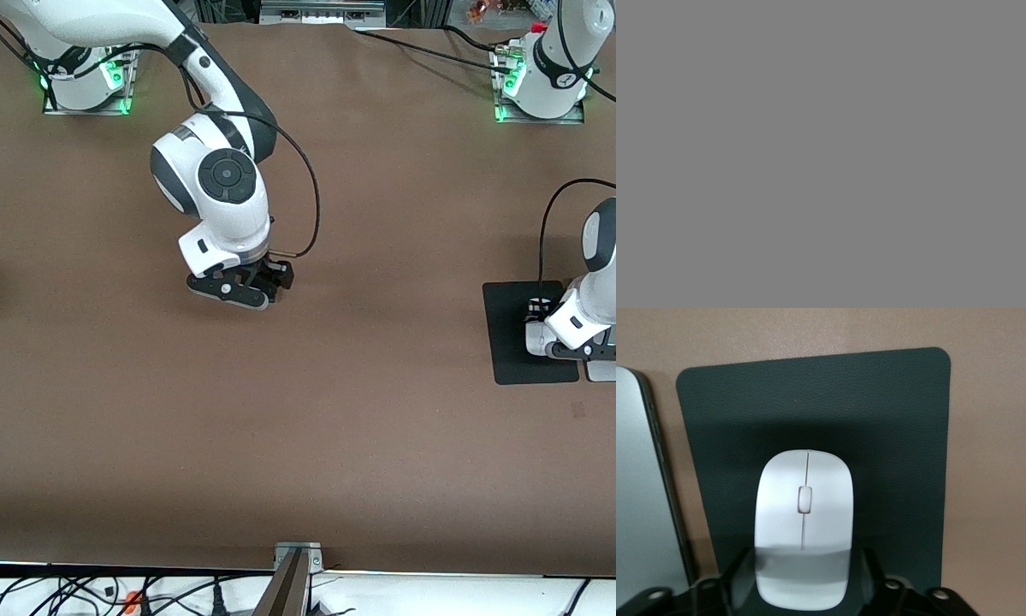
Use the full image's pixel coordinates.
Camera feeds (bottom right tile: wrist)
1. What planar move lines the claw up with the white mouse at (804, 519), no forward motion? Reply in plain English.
For a straight-on approach to the white mouse at (804, 519), shift the end effector 0.000 m to the left and 0.032 m up.
